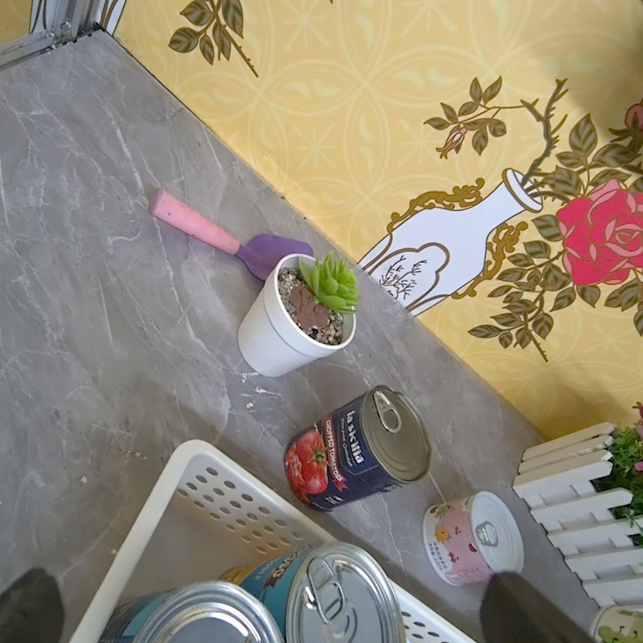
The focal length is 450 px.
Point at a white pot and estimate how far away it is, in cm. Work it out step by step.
Pixel: (276, 345)
Edge pixels: (263, 288), (317, 359)
Span in pixels = √((317 − 263)² + (359 − 288)²) = 89 px
Physical span ≈ 7.5 cm
Distance = focal length × physical span ÷ span in pixels = 450 × 7.5 ÷ 89 = 37.9 cm
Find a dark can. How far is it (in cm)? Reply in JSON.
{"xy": [361, 453], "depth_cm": 33.5}
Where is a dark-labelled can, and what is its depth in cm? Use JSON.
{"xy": [325, 590], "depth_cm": 25.3}
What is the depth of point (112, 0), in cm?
54.0
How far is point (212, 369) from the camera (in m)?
0.414
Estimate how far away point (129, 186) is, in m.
0.457
